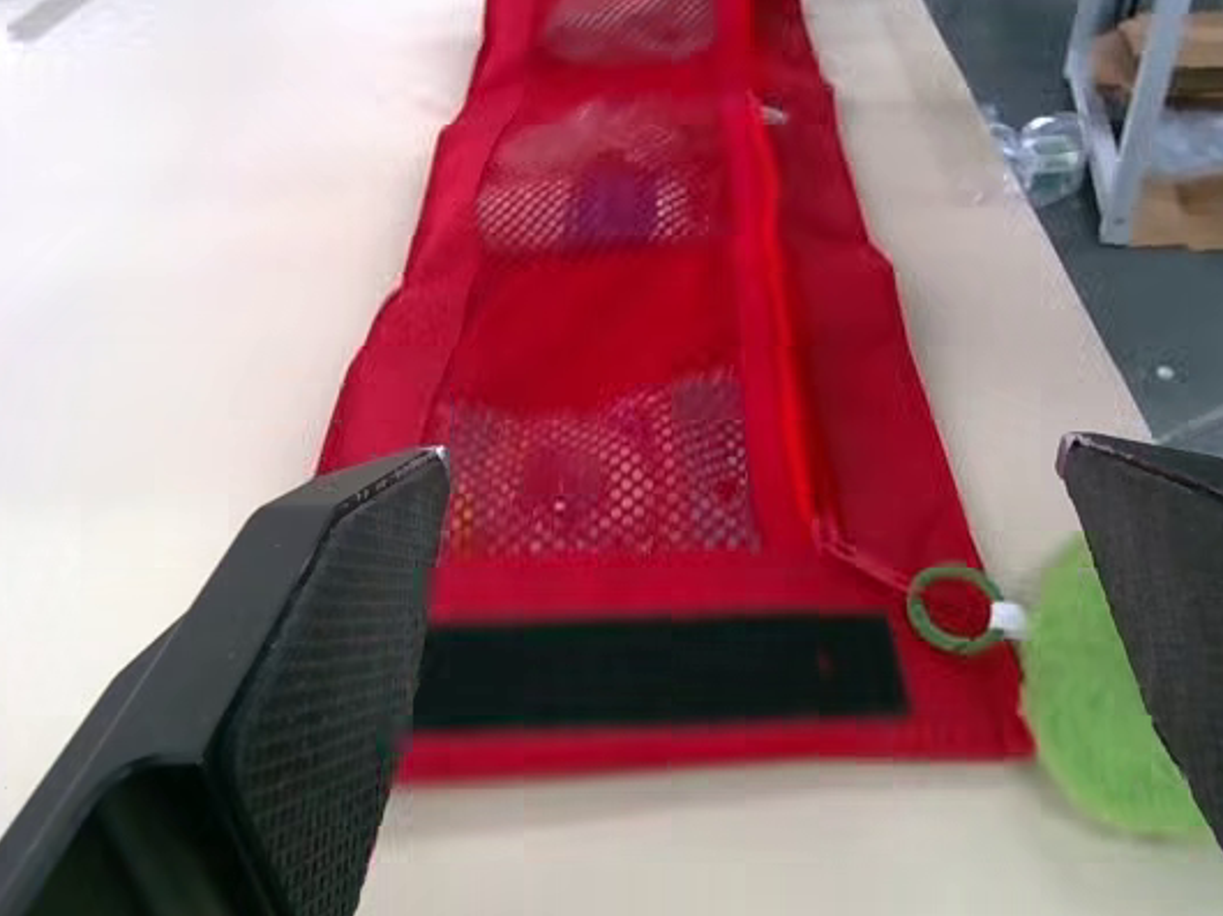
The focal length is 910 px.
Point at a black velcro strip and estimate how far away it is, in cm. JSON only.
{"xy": [725, 670], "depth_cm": 20.4}
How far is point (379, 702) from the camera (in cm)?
7.9
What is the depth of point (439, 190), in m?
0.35
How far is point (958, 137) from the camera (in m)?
0.38
